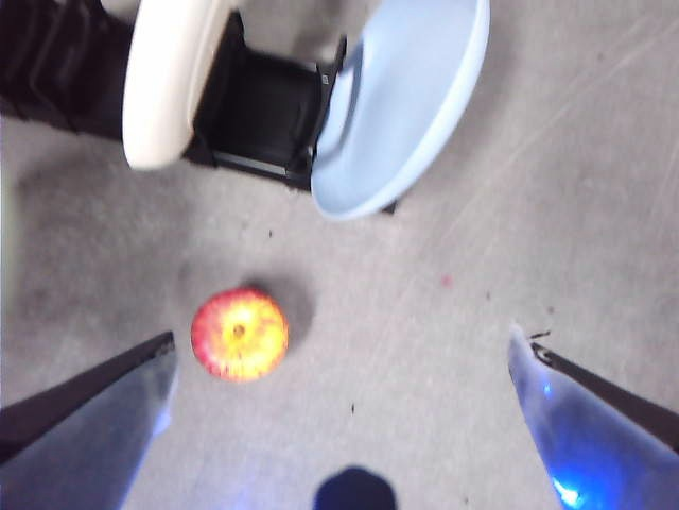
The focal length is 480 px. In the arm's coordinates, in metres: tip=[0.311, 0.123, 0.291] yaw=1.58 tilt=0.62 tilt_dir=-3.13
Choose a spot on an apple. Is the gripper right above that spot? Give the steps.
Apple: at (239, 328)
Going straight down, the gripper lands at: (344, 365)
Gap right in the picture ≈ -0.078 m
Gap up in the picture ≈ 0.024 m
Picture right, in the arm's axes = (cos(yaw), sin(yaw)) = (cos(1.58), sin(1.58)) = (-0.009, 1.000)
Picture up, in the arm's axes = (-sin(yaw), cos(yaw)) = (-1.000, -0.009)
Move = gap right × picture right + gap up × picture up = -0.078 × (-0.009, 1.000) + 0.024 × (-1.000, -0.009) = (-0.023, -0.078) m
Goal = tip + move = (0.311, 0.123) + (-0.023, -0.078) = (0.288, 0.045) m
Distance to move = √((-0.023)² + (-0.078)²) = 0.081 m
Lined up (within 0.02 m)? 0.081 ≥ 0.02, so no
